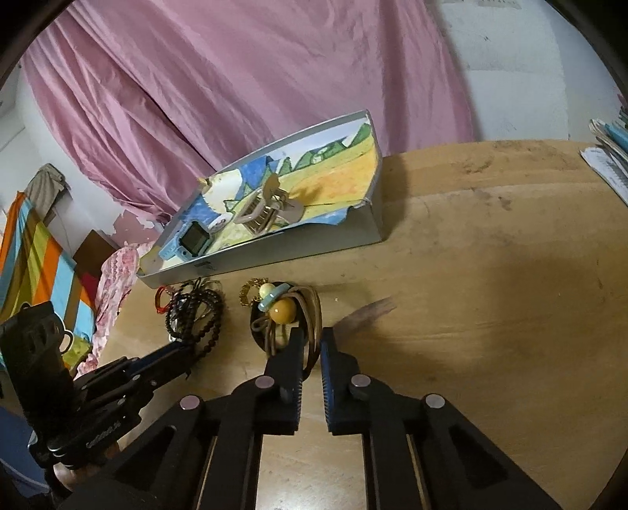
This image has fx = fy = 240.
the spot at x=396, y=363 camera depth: 11.2 cm
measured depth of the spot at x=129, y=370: 14.1 cm
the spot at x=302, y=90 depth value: 59.0 cm
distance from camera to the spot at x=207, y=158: 75.6 cm
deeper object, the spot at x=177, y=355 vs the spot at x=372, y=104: the spot at x=372, y=104
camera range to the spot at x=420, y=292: 13.0 cm
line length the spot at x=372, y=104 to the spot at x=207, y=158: 59.7 cm
